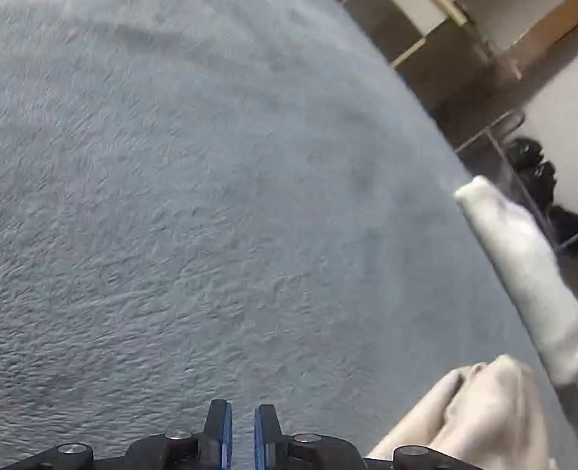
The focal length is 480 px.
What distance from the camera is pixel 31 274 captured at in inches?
6.34

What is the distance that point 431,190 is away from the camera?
22.05 inches

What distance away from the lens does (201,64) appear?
340 mm

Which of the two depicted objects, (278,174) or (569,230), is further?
(569,230)

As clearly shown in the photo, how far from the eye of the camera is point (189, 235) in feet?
0.76

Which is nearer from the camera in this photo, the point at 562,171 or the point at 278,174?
the point at 278,174

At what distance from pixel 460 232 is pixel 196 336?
16.84 inches

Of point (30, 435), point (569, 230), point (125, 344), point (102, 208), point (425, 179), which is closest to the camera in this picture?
point (30, 435)

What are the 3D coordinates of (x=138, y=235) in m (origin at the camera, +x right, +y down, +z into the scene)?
(-0.067, -0.001, 0.210)

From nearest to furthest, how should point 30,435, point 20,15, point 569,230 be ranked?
1. point 30,435
2. point 20,15
3. point 569,230

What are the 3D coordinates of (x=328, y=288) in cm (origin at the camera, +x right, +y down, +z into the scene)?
(2.4, 3.2, 29.3)

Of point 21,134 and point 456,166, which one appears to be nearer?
point 21,134

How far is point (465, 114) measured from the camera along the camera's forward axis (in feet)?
5.16

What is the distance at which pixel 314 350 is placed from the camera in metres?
0.25

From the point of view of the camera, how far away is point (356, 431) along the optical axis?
241 millimetres

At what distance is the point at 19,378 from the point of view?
0.450 ft

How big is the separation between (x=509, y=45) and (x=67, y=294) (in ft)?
5.71

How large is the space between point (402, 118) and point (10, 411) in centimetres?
63.0

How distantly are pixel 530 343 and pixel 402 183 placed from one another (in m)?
0.28

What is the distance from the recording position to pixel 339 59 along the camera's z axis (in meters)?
0.60

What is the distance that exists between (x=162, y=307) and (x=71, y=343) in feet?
0.15

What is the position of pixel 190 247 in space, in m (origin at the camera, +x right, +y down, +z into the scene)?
(-0.047, 0.006, 0.229)

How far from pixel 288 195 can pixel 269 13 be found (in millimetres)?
302
